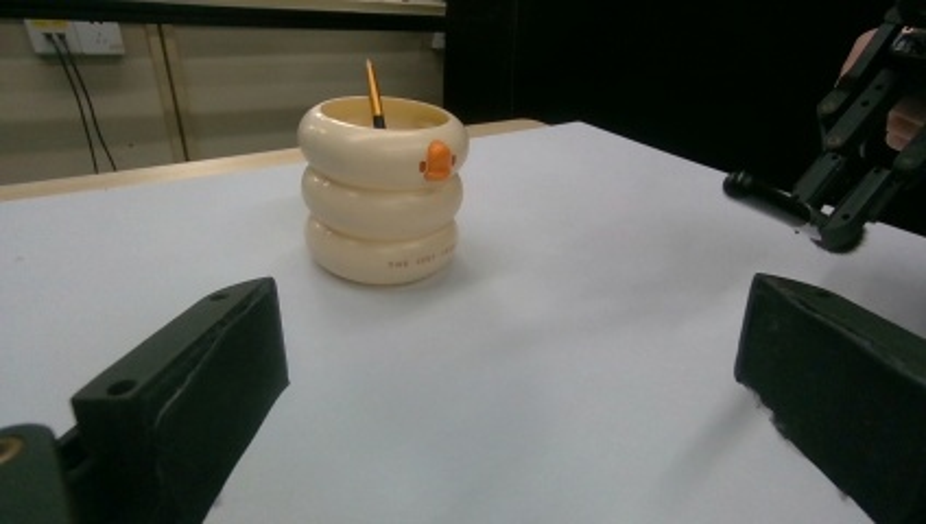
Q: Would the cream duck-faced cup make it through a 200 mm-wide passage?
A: Yes
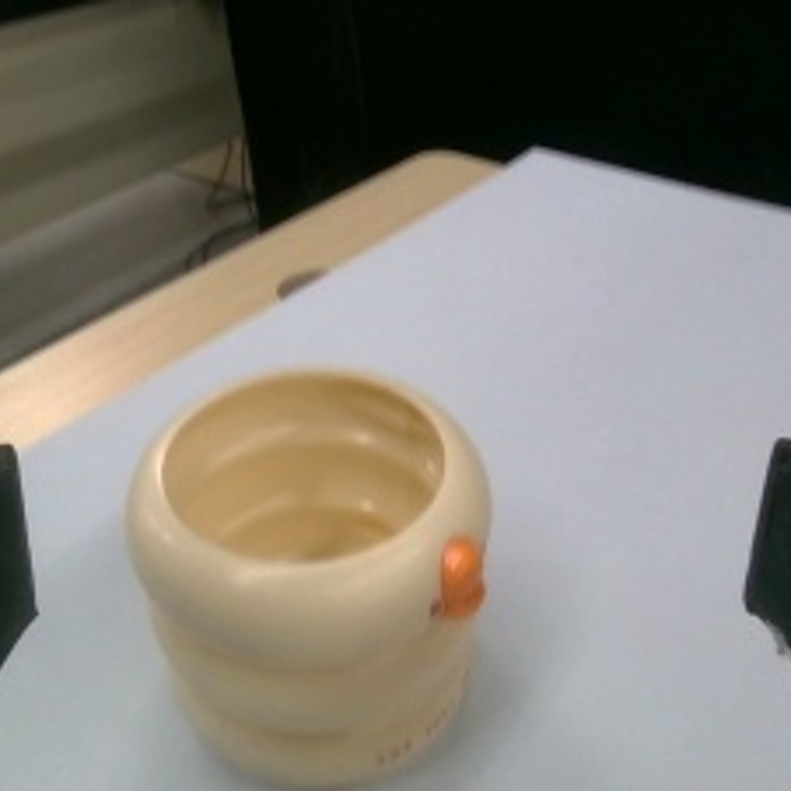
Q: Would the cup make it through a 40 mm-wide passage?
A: No
